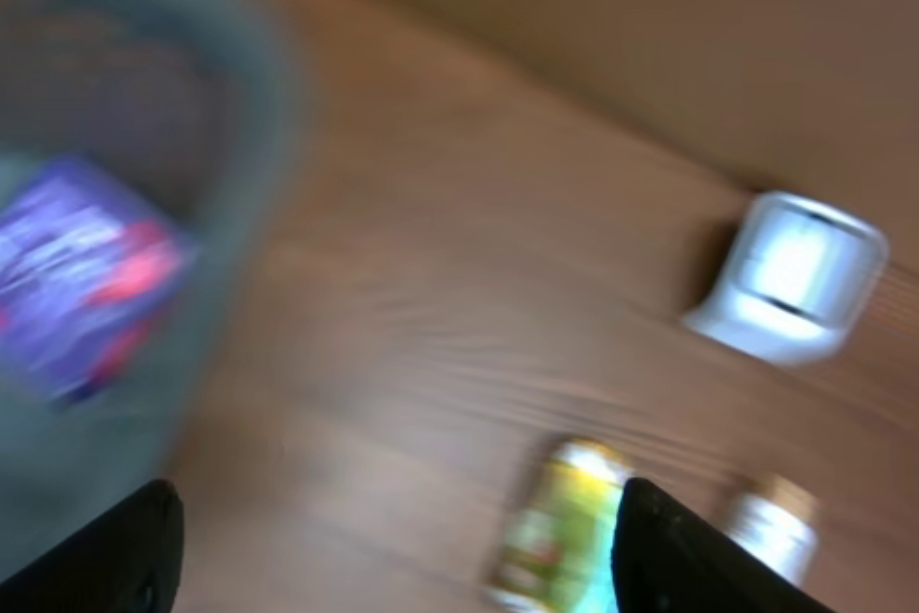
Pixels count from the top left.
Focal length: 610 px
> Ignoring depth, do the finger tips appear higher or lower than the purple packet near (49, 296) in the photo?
lower
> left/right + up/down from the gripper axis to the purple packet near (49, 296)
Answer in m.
0.22 metres left, then 0.10 metres down
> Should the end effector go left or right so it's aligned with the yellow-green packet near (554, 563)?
right
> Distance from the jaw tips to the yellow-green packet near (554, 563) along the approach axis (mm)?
approximately 268 millimetres
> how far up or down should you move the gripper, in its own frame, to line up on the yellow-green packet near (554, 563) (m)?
0.33 metres down
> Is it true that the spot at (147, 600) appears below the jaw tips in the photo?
yes
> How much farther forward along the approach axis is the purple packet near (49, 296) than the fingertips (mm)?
approximately 283 millimetres
